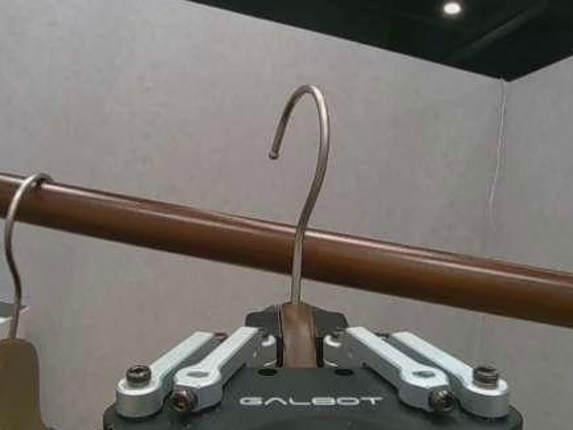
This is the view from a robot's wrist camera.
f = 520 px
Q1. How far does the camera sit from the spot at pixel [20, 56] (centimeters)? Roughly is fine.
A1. About 162 centimeters.

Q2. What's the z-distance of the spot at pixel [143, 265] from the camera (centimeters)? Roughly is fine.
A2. Somewhere near 178 centimeters.

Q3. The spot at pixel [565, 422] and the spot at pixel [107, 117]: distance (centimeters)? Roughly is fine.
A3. roughly 163 centimeters

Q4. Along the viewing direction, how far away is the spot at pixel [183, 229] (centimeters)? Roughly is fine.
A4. It's about 25 centimeters away.

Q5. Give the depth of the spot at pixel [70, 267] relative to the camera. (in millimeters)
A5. The spot at pixel [70, 267] sits about 1708 millimeters away.

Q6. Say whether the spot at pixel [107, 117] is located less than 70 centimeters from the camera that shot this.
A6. Nope.

